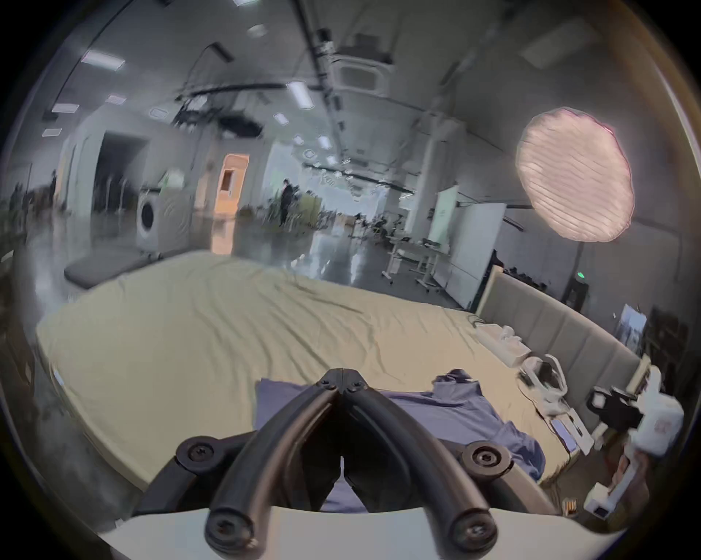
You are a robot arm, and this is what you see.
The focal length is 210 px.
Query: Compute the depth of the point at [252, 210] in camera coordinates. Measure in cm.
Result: Roughly 614.7cm
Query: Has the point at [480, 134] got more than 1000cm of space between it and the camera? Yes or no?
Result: No
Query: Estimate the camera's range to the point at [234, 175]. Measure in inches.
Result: Roughly 234.0in
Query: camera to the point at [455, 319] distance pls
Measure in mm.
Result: Roughly 1160mm
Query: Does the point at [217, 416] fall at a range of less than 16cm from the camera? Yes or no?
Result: No
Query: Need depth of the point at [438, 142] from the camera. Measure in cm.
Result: Roughly 424.2cm
